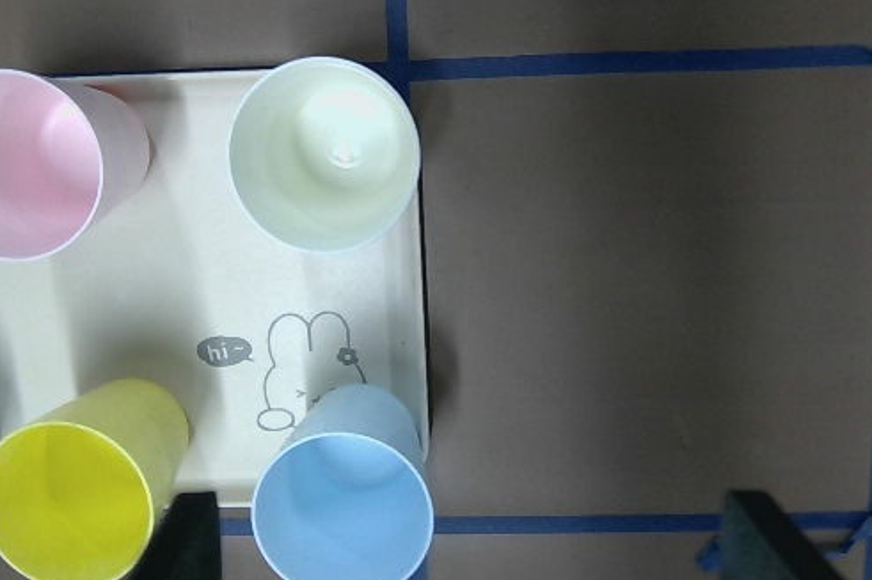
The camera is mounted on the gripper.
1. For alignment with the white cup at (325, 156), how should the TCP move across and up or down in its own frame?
I'd say 0.06 m to the left and 0.06 m up.
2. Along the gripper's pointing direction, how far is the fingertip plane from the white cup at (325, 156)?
Around 0.25 m to go.
